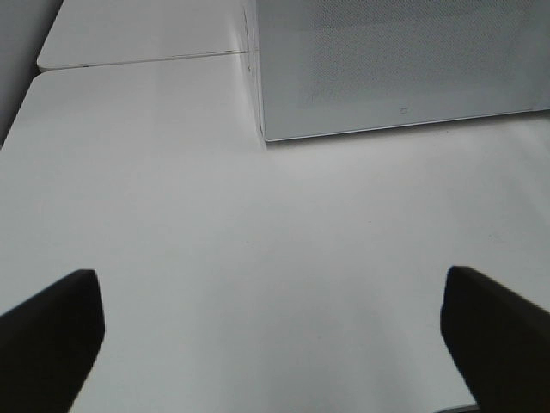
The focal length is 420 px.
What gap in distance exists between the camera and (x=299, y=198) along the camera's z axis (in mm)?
455

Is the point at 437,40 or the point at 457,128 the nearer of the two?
the point at 437,40

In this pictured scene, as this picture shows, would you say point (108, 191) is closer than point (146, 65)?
Yes

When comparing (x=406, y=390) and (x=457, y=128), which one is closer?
(x=406, y=390)

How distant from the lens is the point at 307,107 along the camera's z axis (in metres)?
0.457

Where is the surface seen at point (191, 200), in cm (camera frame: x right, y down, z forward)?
(-9.0, 1.4, 46.4)

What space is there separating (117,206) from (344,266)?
9.91 inches

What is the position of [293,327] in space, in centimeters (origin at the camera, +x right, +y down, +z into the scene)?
(1.7, 11.9, 36.4)

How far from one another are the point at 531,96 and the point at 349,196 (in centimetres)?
23.9

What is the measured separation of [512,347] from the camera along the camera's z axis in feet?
0.300

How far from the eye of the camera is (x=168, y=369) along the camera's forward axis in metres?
0.348

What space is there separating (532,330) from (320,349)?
0.936ft

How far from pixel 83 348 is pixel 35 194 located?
43.8 cm

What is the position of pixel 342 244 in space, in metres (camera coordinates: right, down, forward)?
(0.067, 0.056, 0.413)

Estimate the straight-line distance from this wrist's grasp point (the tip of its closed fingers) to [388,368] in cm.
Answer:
25.9

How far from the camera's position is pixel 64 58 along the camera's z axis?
26.26 inches

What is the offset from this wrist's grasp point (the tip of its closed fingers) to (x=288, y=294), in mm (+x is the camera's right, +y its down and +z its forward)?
(14, 65, 263)

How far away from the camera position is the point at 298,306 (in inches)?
14.79

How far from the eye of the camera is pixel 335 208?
0.442 meters

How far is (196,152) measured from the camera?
0.512m

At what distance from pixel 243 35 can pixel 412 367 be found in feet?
1.761

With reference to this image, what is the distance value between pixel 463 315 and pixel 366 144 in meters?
0.402

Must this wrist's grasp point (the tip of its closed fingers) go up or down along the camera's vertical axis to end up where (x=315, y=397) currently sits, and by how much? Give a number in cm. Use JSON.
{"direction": "down", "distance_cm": 12.8}

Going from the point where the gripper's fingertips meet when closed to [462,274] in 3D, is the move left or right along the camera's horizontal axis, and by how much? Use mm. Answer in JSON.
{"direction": "right", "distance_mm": 50}

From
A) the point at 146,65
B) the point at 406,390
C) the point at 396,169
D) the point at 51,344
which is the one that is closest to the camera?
the point at 51,344

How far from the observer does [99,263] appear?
419 millimetres

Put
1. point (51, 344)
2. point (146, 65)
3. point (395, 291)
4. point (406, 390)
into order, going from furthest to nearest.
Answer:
point (146, 65), point (395, 291), point (406, 390), point (51, 344)
